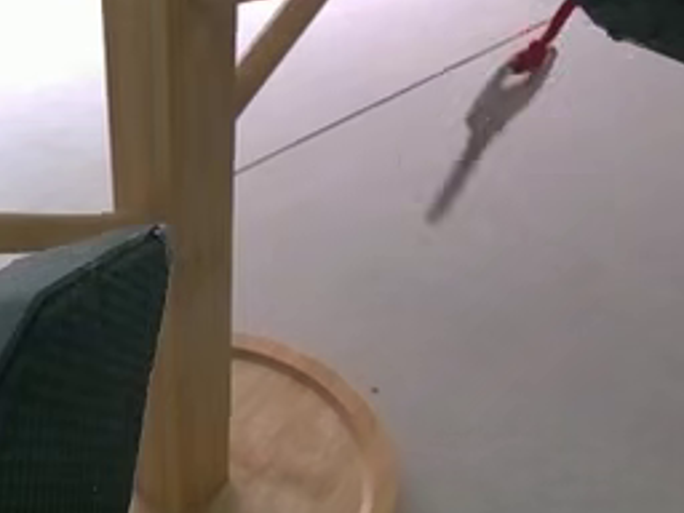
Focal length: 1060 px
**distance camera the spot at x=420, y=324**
Estimated at 393mm.

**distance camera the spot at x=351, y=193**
Estimated at 459mm.

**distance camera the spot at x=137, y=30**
Estimated at 222mm.

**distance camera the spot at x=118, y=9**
Estimated at 221mm.

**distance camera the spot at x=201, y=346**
Estimated at 283mm.

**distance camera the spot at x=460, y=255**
Estimated at 428mm.

